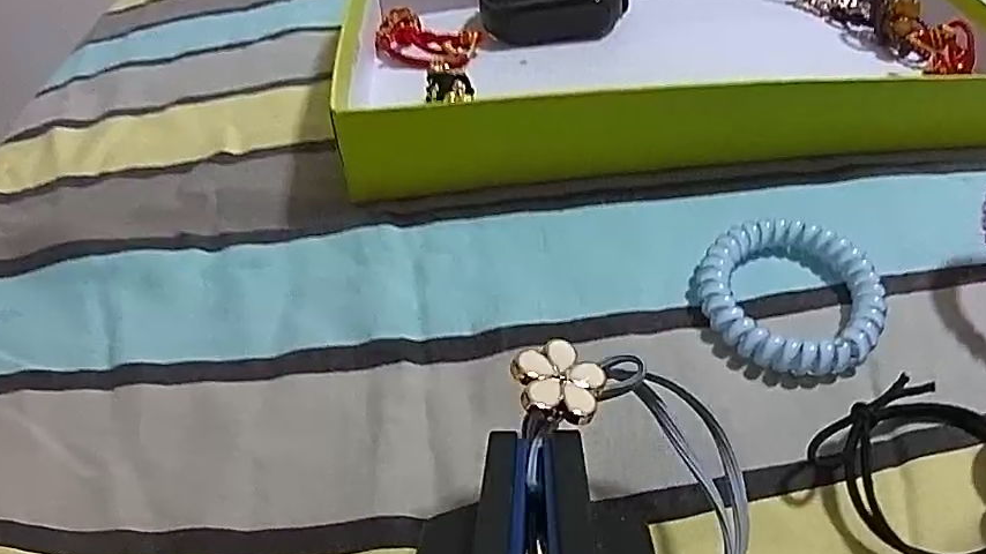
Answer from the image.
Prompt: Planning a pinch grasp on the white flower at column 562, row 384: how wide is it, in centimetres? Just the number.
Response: 1.7

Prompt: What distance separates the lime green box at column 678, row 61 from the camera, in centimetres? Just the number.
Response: 28.2

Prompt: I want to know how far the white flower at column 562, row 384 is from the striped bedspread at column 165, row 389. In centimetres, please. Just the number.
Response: 11.5

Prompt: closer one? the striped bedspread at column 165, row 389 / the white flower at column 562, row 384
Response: white flower

